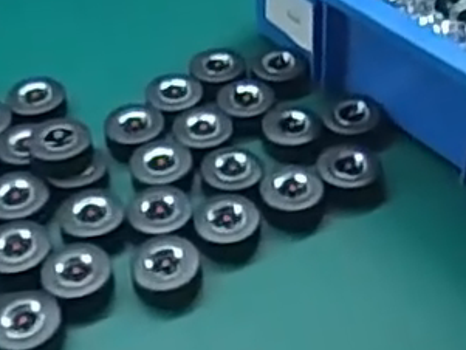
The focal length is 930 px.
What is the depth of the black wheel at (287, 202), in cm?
54.0
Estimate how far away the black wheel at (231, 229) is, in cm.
52.8
